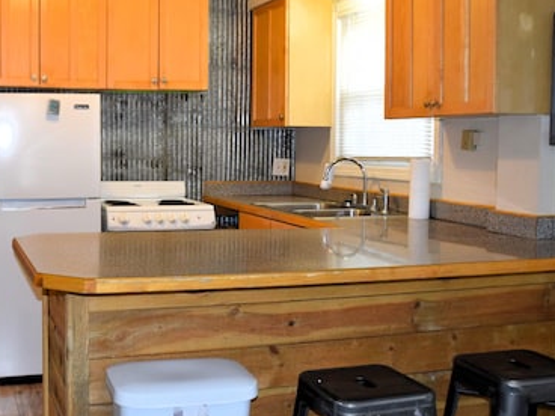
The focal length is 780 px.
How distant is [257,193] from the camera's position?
525 centimetres

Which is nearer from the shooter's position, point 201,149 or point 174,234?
point 174,234

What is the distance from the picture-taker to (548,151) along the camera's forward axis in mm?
3064

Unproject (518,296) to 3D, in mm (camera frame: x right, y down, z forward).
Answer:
(840, 309, 2838)

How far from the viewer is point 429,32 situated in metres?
3.29

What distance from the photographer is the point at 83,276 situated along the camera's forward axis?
2.02m

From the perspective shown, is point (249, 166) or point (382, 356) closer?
point (382, 356)

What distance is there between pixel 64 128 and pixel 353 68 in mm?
1733

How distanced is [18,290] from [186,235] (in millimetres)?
1597

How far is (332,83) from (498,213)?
5.90 ft

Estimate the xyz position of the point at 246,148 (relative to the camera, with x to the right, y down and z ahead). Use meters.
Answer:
(-0.21, -0.40, 5.25)

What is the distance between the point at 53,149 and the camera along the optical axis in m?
4.15

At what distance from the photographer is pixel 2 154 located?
4.04 metres

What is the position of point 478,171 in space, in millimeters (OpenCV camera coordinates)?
(885, -165, 3544)

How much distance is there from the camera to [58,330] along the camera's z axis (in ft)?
8.24

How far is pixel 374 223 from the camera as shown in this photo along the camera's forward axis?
11.7 feet

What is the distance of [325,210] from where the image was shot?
4303 mm

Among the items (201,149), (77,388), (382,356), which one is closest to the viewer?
(77,388)

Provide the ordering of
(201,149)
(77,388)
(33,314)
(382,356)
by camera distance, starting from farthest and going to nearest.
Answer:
(201,149) > (33,314) > (382,356) > (77,388)

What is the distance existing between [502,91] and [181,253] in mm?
1355

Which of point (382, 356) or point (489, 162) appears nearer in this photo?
point (382, 356)

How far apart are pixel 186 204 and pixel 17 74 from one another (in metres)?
1.24

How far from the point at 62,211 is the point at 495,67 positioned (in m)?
2.40
